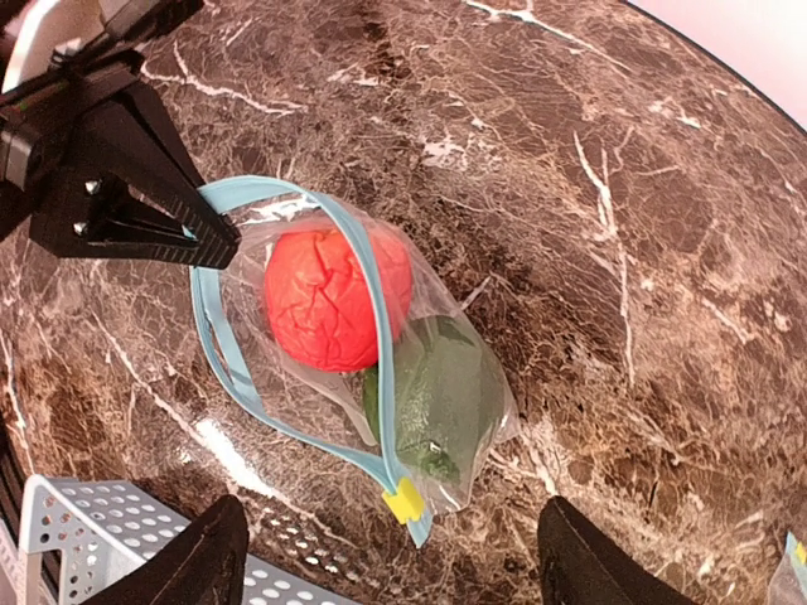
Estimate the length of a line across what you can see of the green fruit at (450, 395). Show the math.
Real size ~ 6.7 cm
Edges: (449, 317), (452, 481)
Apparent size = sqrt((452 - 449)**2 + (481 - 317)**2) = 164 px
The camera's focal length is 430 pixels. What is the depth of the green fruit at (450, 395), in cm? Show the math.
Distance = focal length * real size / apparent size = 430 * 6.7 / 164 = 17.6 cm
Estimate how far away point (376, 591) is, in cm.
21.8
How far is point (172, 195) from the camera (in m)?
0.139
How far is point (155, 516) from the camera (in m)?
0.224
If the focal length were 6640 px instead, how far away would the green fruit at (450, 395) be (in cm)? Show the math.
Distance = focal length * real size / apparent size = 6640 * 6.7 / 164 = 271.3 cm
